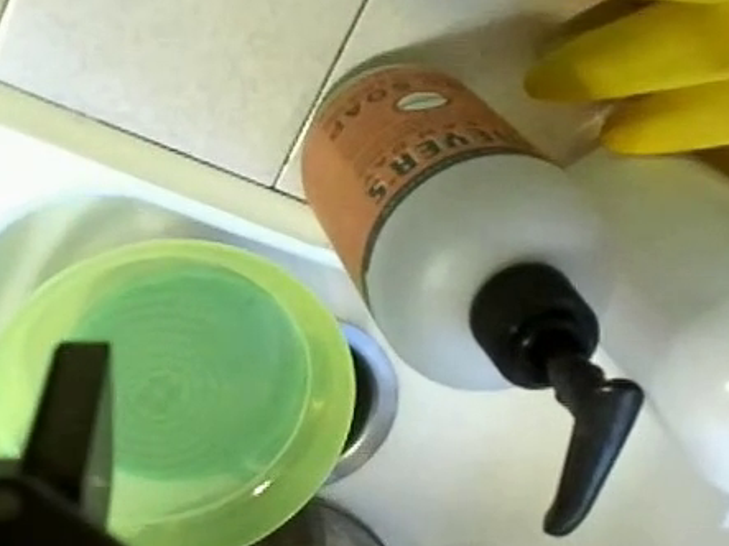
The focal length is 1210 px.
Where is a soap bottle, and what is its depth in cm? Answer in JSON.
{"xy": [458, 219], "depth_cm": 30.6}
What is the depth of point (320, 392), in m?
0.60
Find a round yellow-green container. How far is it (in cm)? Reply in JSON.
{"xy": [231, 359], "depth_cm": 58.6}
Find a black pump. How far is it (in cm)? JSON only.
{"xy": [530, 314], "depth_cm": 29.0}
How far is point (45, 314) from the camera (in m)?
0.56
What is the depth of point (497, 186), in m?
0.31
